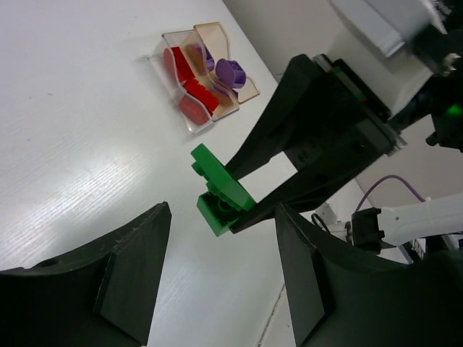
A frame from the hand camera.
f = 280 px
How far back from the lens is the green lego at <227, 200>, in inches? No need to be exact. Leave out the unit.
8
